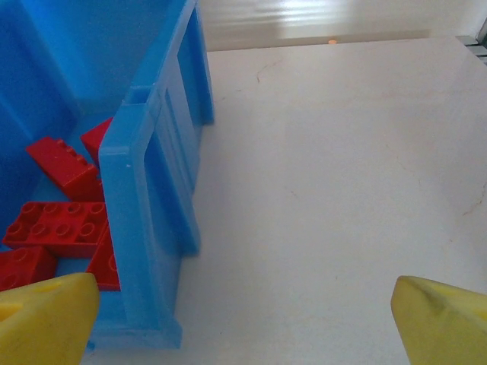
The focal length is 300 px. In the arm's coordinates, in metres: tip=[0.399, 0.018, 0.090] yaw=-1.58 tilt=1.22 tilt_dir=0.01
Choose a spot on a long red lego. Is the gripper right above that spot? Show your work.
Long red lego: pixel (66, 167)
Where the gripper would land: (255, 353)
Error right in the picture ~ -0.127 m
Error up in the picture ~ 0.109 m
Picture right, in the arm's axes = (cos(yaw), sin(yaw)) = (cos(-1.58), sin(-1.58)) = (-0.009, -1.000)
Picture up, in the arm's axes = (-sin(yaw), cos(yaw)) = (1.000, -0.009)
Move = error right * picture right + error up * picture up = -0.127 * (-0.009, -1.000) + 0.109 * (1.000, -0.009) = (0.110, 0.126) m
New position = tip + move = (0.399, 0.018) + (0.110, 0.126) = (0.509, 0.144) m
Length of the move = sqrt(0.110**2 + 0.126**2) = 0.167 m
Lined up (within 0.02 m)? 0.167 >= 0.02, so no
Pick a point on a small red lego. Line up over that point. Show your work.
Small red lego: pixel (92, 138)
Where the gripper would land: (255, 353)
Error right in the picture ~ -0.118 m
Error up in the picture ~ 0.137 m
Picture right, in the arm's axes = (cos(yaw), sin(yaw)) = (cos(-1.58), sin(-1.58)) = (-0.009, -1.000)
Picture up, in the arm's axes = (-sin(yaw), cos(yaw)) = (1.000, -0.009)
Move = error right * picture right + error up * picture up = -0.118 * (-0.009, -1.000) + 0.137 * (1.000, -0.009) = (0.138, 0.117) m
New position = tip + move = (0.399, 0.018) + (0.138, 0.117) = (0.537, 0.135) m
Length of the move = sqrt(0.138**2 + 0.117**2) = 0.181 m
Lined up to begin with (within 0.02 m)? 0.181 >= 0.02, so no
